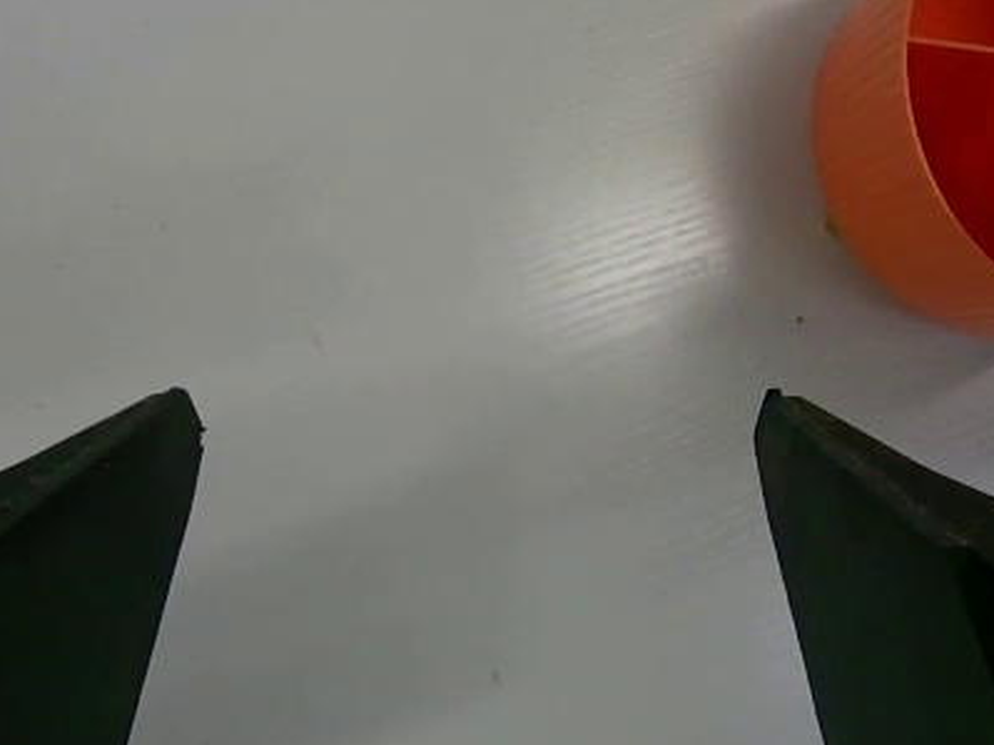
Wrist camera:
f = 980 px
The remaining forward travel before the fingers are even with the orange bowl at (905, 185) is 121 millimeters.
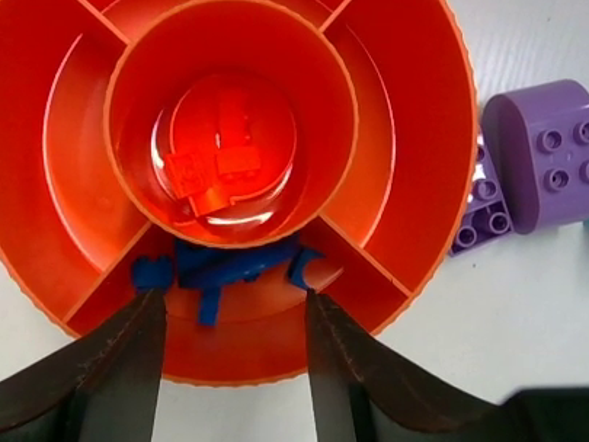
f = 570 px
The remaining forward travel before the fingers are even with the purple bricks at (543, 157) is 90 millimeters.
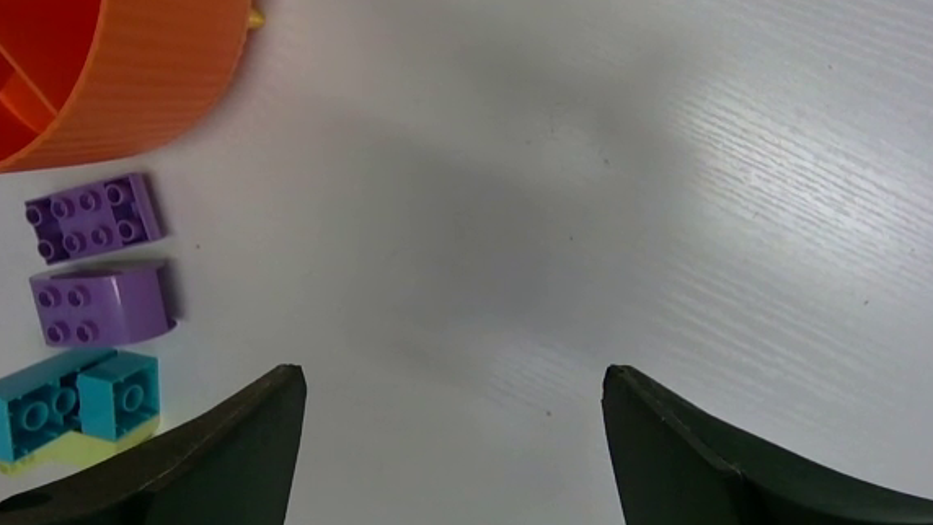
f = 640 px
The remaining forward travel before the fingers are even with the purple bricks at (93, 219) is 132 millimeters.
